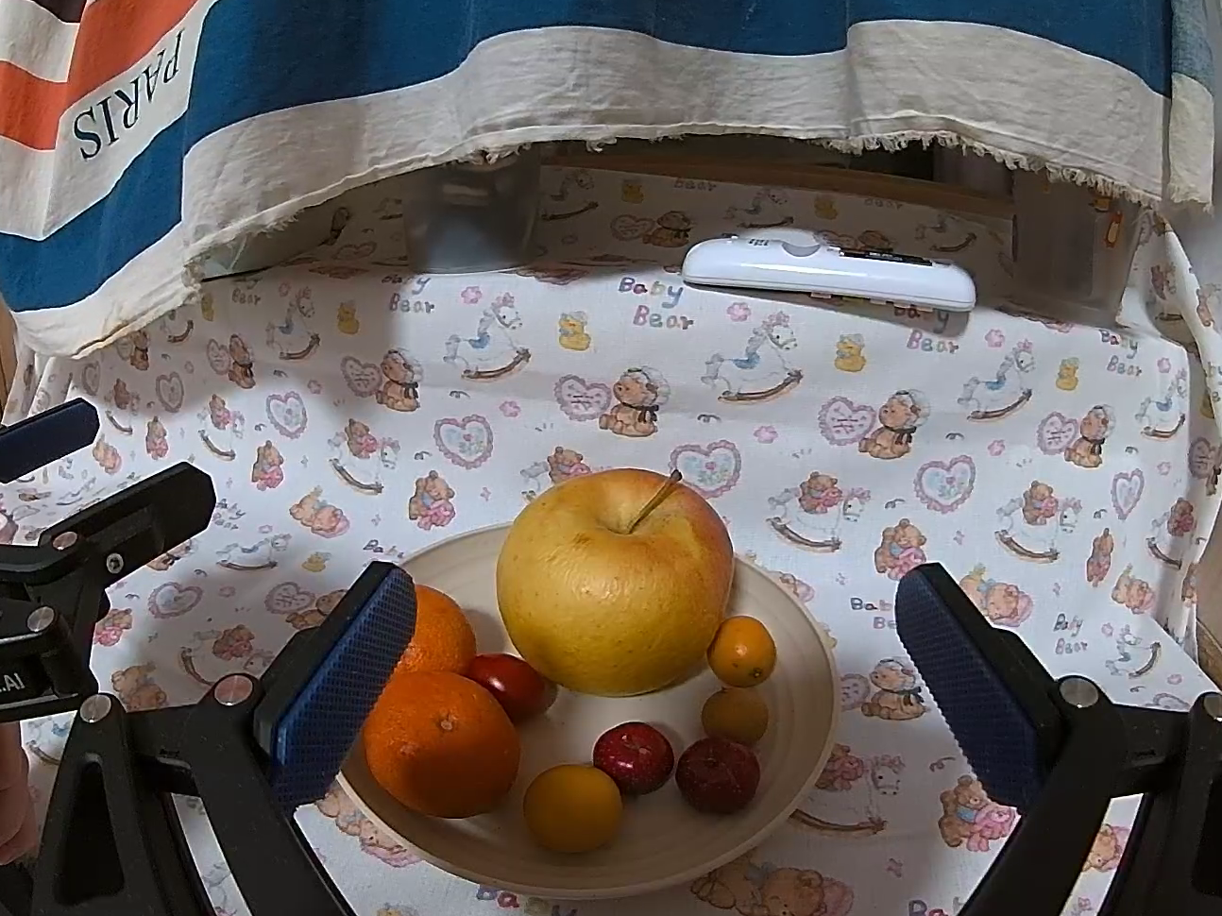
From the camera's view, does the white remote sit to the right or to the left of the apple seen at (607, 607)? right
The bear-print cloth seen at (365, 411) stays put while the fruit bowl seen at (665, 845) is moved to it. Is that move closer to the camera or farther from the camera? farther
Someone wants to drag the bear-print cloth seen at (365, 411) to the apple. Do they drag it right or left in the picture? right
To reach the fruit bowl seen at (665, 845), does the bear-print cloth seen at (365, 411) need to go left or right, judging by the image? right
